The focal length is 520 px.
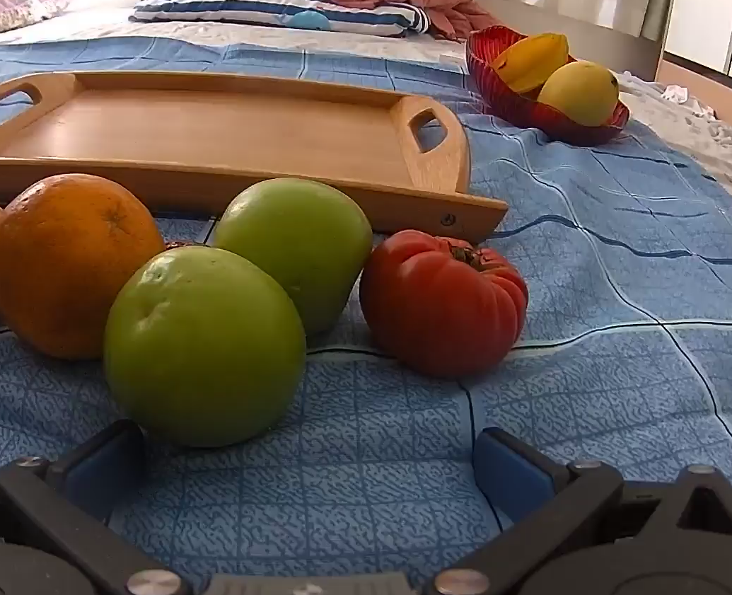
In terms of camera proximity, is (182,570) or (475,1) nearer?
(182,570)

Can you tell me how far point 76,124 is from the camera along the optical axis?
346mm

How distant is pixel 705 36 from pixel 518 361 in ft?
5.22

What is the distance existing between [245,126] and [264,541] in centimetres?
32.3

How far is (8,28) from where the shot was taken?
1.07m

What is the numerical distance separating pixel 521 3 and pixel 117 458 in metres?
1.85

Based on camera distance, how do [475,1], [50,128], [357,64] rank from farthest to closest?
[475,1], [357,64], [50,128]

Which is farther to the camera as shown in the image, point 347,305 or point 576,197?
point 576,197

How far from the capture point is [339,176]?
0.32m

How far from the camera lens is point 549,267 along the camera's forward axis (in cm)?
25.2

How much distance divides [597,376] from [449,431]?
6.5 cm

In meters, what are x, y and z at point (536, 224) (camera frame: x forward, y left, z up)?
(0.291, -0.098, 0.042)

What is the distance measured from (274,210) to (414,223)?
10.9 cm

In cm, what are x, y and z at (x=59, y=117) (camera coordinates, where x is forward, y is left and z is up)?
(36.1, 24.6, 15.0)

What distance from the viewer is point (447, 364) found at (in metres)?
0.17

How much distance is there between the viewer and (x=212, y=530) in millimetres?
117

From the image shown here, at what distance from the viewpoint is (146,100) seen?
0.41m

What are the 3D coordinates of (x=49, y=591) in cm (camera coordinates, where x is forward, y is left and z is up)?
(4.7, 3.6, -3.5)

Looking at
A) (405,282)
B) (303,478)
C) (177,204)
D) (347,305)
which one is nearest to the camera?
(303,478)

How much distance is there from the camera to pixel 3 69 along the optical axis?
503mm

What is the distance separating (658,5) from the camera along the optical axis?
1442 millimetres

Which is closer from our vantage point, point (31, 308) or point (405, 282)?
point (31, 308)

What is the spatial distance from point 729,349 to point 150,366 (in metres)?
0.24
